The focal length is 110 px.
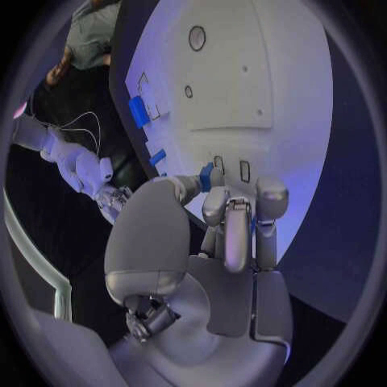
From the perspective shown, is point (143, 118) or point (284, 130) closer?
point (284, 130)

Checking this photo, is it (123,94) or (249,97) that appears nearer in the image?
(249,97)

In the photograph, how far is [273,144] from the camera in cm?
8.1

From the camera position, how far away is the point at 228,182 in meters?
0.146

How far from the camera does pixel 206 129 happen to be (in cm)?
13.2

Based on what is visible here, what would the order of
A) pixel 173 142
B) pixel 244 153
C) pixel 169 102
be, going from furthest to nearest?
pixel 173 142, pixel 169 102, pixel 244 153

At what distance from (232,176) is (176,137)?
11.4 cm

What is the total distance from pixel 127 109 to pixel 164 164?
0.255 meters

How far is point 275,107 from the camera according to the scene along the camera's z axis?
0.207ft

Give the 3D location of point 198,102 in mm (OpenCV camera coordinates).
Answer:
(4, -83, 108)

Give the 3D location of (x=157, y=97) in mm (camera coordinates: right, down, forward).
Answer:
(-59, -123, 142)

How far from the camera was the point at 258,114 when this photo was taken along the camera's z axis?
0.073 metres

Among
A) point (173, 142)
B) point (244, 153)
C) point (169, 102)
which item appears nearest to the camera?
point (244, 153)

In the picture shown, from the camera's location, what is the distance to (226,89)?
7.9 cm

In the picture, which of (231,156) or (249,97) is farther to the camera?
(231,156)

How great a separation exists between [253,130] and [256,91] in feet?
0.105

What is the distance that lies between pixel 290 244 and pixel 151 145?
0.351 metres

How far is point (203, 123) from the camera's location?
0.121 meters

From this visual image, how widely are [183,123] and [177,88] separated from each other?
0.043 meters

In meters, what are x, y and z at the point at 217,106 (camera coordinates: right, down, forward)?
(0.023, -0.071, 0.095)

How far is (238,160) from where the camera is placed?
0.115 meters

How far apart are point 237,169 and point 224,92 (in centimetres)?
6.9

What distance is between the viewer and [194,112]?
0.120 meters
